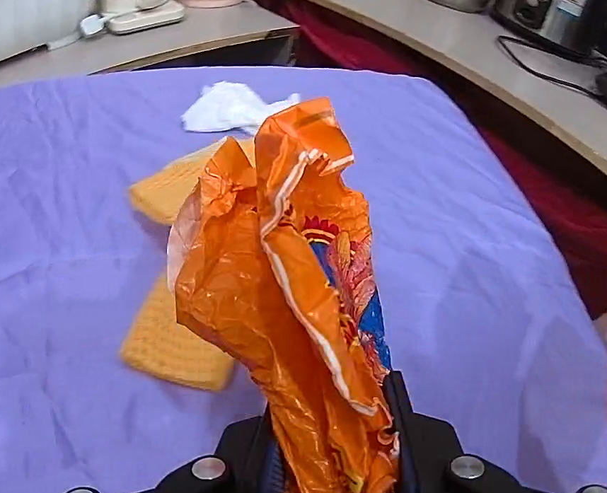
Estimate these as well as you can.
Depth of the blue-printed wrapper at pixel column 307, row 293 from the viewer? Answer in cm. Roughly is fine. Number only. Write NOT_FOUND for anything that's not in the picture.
8
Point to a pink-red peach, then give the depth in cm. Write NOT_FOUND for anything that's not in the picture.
NOT_FOUND
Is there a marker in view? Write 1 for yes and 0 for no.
0
